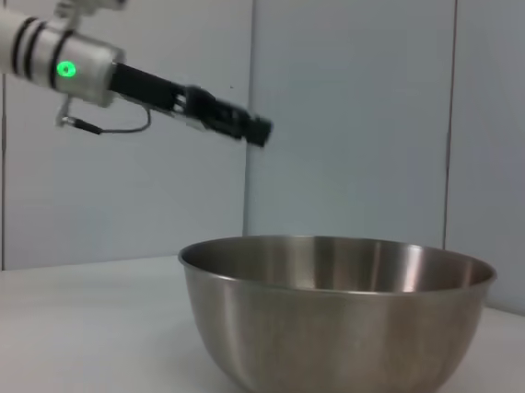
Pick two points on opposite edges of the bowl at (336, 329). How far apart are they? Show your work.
Real span: about 18.6 cm
Edge pixels: (196, 323), (477, 323)
Apparent span = 477 - 196 = 281 px
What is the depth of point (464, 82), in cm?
68.9
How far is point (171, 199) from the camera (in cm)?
90.6
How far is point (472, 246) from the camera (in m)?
0.692
